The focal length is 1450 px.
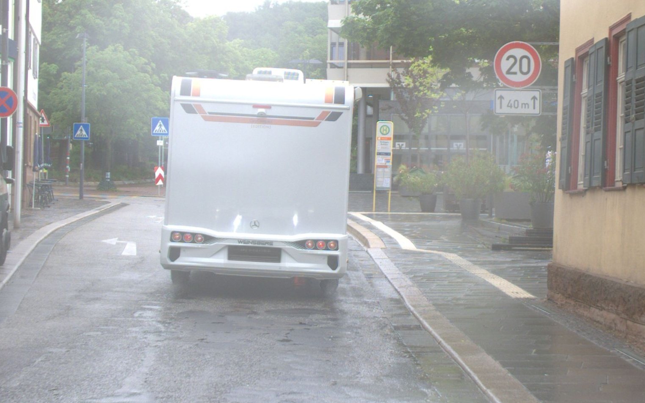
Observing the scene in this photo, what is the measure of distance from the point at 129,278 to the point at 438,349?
286 inches

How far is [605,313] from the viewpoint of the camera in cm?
1483

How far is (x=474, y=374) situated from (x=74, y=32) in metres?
65.1

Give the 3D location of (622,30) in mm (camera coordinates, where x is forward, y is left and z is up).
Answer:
(14812, -3064, 1734)

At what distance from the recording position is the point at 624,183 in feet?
47.9

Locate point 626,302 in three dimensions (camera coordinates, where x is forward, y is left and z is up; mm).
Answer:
(13752, -2875, -945)

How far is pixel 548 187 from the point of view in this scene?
30.3 m

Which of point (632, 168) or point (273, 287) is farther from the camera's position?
point (273, 287)

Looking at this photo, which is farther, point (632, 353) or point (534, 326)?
point (534, 326)

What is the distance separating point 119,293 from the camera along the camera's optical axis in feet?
56.7

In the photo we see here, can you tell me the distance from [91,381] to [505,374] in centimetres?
316

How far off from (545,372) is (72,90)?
5418cm

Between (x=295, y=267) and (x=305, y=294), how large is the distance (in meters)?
0.45

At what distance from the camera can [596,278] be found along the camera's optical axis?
15.4m

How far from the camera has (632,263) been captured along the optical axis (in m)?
13.7

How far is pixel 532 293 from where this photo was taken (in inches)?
738

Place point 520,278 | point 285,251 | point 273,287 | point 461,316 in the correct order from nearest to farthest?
point 461,316
point 285,251
point 273,287
point 520,278

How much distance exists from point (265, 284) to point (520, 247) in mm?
13346

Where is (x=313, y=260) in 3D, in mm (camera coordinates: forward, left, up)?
(17064, 109, -694)

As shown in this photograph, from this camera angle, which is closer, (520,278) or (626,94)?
(626,94)

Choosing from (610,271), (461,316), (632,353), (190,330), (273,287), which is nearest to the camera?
(632,353)

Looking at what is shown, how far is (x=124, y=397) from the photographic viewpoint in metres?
9.46

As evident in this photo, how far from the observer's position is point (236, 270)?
17.0m
